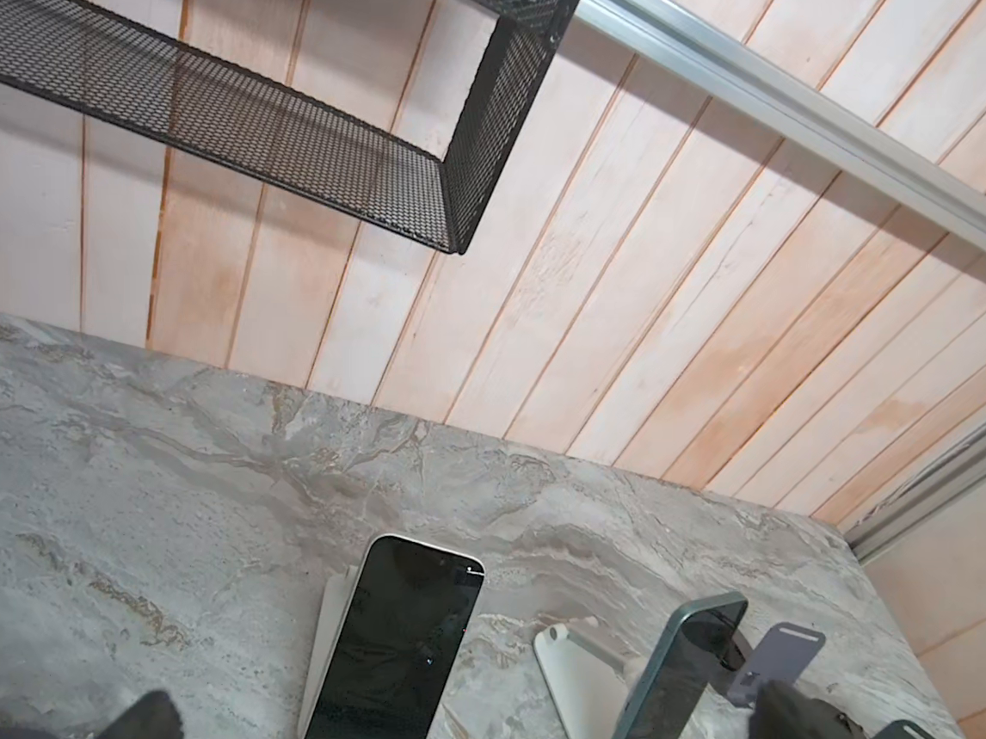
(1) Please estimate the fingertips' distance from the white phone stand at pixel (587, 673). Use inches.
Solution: 16.4
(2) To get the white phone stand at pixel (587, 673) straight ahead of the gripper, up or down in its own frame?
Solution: down
